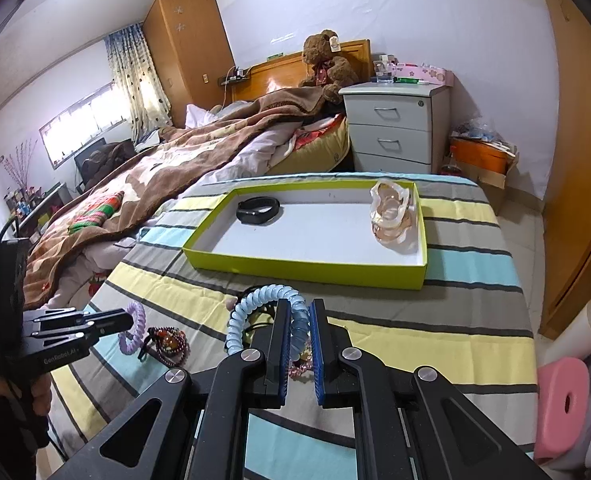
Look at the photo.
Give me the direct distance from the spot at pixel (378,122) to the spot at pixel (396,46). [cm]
62.2 cm
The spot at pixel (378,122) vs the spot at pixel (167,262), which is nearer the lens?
the spot at pixel (167,262)
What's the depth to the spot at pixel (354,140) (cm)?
103.8 cm
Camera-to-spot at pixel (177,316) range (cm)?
24.7 cm
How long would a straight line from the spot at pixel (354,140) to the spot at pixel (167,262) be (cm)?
97.7 cm
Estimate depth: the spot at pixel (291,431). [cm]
13.8 cm
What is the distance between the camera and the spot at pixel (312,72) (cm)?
116.3 cm
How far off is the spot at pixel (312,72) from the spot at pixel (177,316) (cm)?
141.3 cm
